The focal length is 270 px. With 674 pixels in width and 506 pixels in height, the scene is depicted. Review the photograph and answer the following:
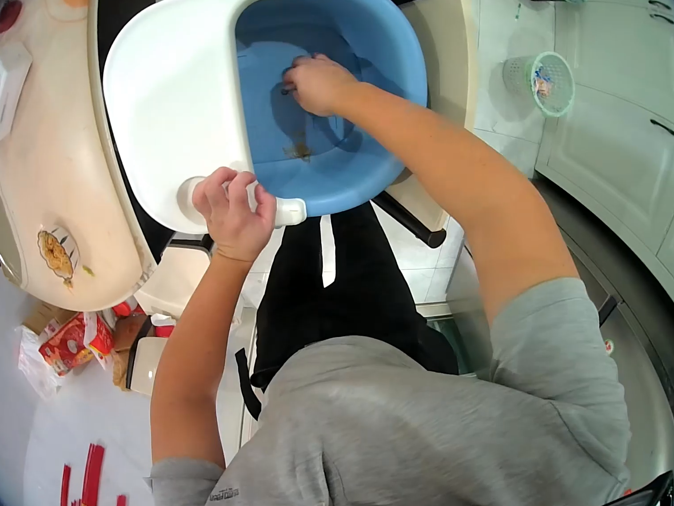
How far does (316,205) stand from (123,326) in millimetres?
1471

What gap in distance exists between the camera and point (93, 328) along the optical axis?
87.5 cm

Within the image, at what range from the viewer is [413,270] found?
147.9cm

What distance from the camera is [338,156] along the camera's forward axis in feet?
1.53

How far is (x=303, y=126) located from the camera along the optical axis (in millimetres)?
449

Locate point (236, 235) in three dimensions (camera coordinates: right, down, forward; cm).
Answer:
(-12.7, -2.2, 33.2)

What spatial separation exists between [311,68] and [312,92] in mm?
45

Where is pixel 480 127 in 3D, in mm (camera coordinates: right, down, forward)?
(619, -542, 974)

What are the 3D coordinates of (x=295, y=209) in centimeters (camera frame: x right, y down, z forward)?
(-5.8, -6.0, 37.5)

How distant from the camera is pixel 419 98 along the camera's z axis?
0.30m

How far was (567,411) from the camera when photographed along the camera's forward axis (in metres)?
0.10

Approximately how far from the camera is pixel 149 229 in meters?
0.42

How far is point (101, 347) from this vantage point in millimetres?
929

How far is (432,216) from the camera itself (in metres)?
0.40

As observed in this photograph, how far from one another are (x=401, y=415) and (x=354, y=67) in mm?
491
